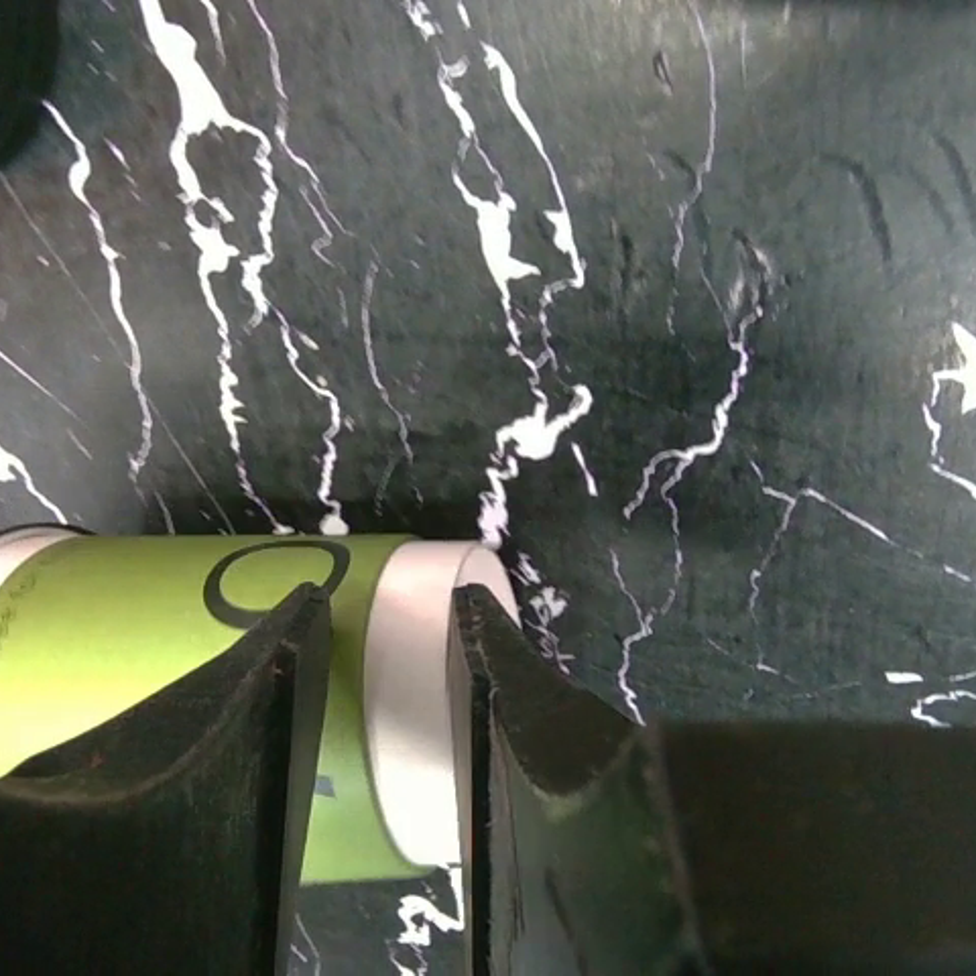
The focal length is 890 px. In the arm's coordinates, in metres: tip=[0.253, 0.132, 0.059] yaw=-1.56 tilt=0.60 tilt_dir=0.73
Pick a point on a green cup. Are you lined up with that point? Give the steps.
Green cup: pixel (51, 621)
Spot straight below the gripper: (409, 570)
Offset right in the picture ≈ -0.064 m
Offset up in the picture ≈ -0.013 m
Picture right, in the arm's axes = (cos(yaw), sin(yaw)) = (cos(-1.56), sin(-1.56)) = (0.011, -1.000)
Picture up, in the arm's axes = (-sin(yaw), cos(yaw)) = (1.000, 0.011)
Move = offset right × picture right + offset up × picture up = -0.064 × (0.011, -1.000) + (-0.013) × (1.000, 0.011) = (-0.014, 0.064) m
Target = tip + move = (0.253, 0.132) + (-0.014, 0.064) = (0.239, 0.196) m
Length of the move = √((-0.014)² + 0.064²) = 0.066 m
Lined up (within 0.02 m)? 0.066 ≥ 0.02, so no
